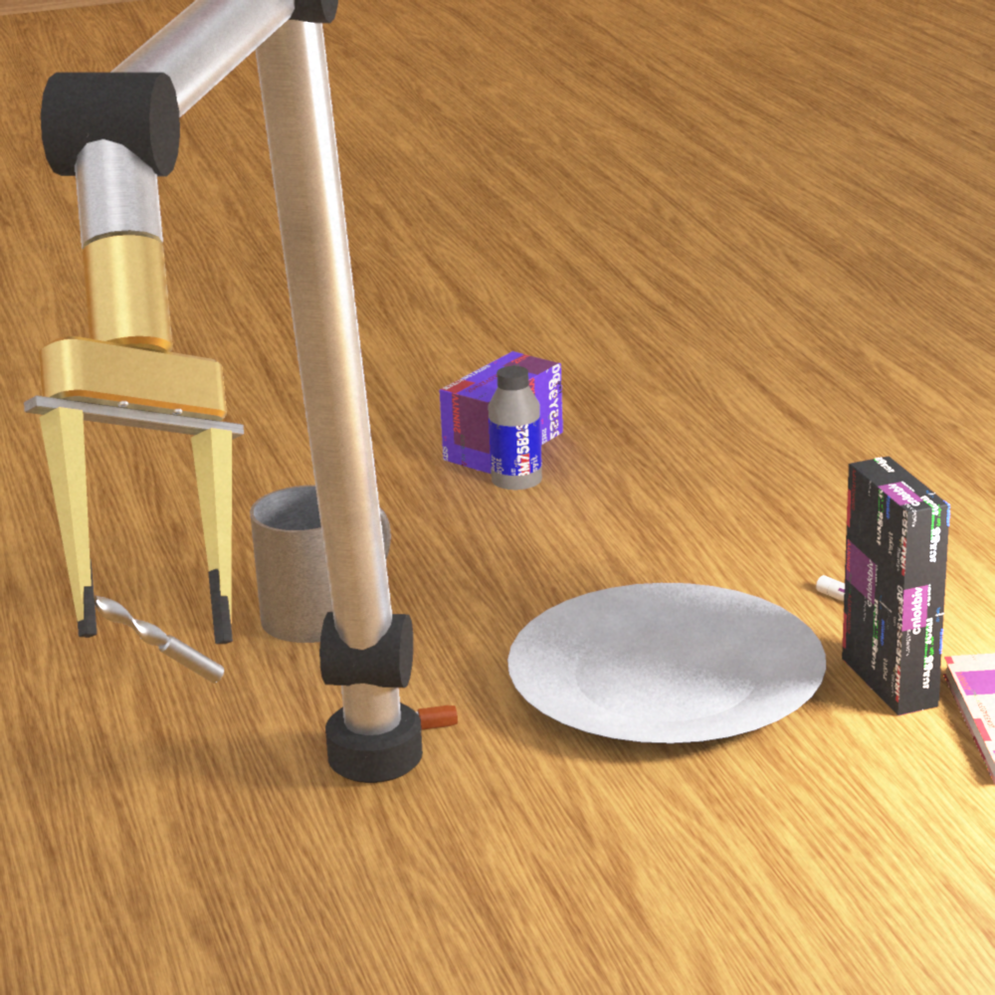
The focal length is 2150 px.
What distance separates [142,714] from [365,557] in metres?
0.297

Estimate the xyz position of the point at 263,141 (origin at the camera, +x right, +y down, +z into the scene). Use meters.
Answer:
(-0.344, -0.522, 3.159)

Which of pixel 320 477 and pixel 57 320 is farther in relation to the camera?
pixel 57 320

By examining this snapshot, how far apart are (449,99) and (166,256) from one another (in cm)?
77.0

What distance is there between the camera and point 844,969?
139.3 centimetres

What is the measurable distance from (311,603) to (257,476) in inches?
13.67

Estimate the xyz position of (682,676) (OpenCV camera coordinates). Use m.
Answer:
(0.148, 0.143, 1.727)

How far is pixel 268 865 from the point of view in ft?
4.995

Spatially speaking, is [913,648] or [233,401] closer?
[913,648]

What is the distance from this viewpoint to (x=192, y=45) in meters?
1.193

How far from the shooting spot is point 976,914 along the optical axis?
143.9cm

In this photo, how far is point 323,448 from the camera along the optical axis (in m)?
1.471

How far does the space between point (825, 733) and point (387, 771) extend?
0.337 meters

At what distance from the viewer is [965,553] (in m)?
1.905

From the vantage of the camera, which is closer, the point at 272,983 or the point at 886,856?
the point at 272,983

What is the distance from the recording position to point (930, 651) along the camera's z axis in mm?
1650

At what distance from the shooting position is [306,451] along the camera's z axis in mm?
2160
